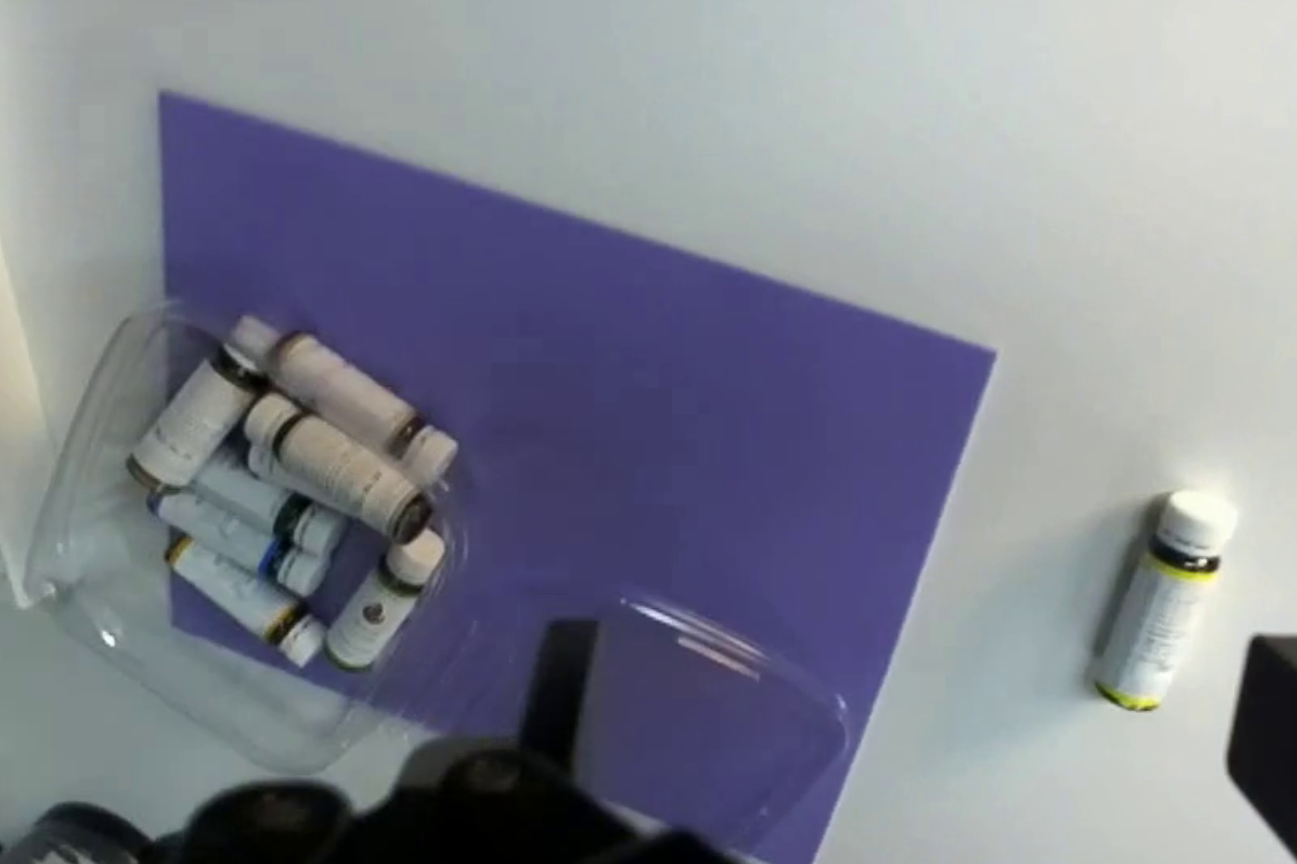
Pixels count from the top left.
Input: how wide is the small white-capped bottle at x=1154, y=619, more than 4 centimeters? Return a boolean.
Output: false
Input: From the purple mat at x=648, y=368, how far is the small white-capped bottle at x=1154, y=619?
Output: ~20.0 centimeters
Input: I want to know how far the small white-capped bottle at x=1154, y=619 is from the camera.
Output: ~40.2 centimeters
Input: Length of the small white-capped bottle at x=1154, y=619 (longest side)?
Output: ~8.1 centimeters
